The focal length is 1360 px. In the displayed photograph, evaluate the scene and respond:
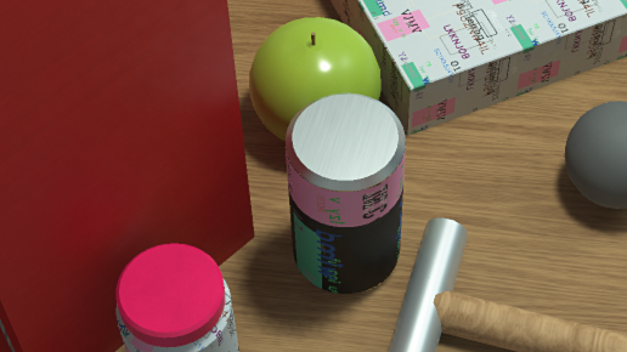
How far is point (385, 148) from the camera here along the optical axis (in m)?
0.738

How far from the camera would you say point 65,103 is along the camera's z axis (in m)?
0.624

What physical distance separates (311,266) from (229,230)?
0.181 feet

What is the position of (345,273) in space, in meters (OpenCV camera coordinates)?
(0.019, 0.058, 0.802)

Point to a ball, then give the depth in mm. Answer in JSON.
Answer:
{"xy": [619, 154], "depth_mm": 807}

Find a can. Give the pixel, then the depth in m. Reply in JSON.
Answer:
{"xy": [345, 191], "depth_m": 0.728}

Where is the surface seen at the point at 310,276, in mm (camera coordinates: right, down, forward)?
(-2, 60, 821)

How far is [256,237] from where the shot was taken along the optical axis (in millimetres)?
852

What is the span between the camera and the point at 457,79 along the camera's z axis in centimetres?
86.2

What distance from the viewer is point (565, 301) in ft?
2.691

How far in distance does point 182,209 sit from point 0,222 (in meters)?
0.140

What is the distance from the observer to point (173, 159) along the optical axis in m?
0.723

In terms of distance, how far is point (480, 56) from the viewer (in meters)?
0.863

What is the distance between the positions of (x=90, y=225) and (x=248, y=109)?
226 mm

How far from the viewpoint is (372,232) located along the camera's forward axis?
2.525 feet

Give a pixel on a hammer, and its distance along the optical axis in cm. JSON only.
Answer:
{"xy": [593, 350], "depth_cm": 77.6}
